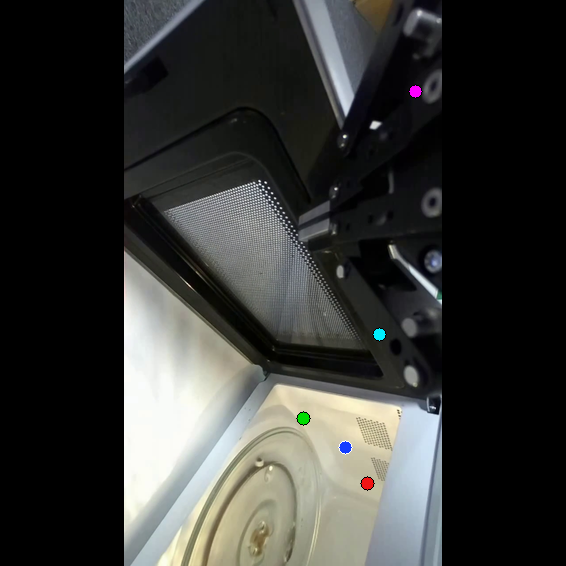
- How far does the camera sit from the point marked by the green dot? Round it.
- Around 18 in
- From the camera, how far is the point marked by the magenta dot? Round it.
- Around 3 in
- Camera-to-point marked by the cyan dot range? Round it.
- Around 4 in
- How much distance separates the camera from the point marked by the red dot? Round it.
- Around 19 in
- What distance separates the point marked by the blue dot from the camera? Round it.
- Around 18 in
